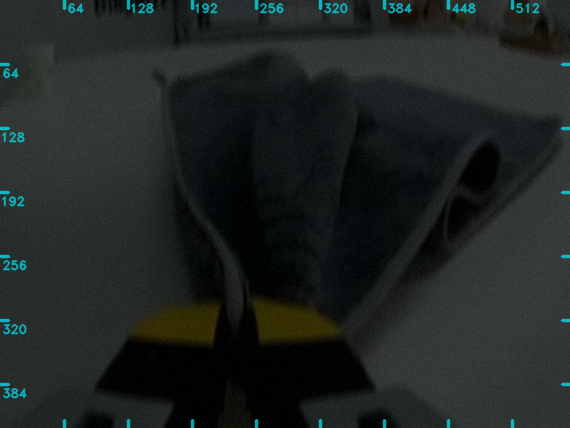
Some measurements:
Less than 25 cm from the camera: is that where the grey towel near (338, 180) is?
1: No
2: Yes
2
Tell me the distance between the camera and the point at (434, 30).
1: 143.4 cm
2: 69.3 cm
1
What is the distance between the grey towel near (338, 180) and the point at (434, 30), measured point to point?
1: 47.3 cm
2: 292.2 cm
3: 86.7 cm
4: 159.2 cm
4
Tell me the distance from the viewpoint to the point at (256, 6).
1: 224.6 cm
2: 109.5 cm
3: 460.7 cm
1
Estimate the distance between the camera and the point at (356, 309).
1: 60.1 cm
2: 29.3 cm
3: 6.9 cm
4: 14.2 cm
4
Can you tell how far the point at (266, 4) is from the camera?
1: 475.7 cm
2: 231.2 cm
2
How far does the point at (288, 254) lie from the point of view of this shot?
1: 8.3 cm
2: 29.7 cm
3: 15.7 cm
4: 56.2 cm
3
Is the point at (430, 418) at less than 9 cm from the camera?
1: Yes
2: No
1
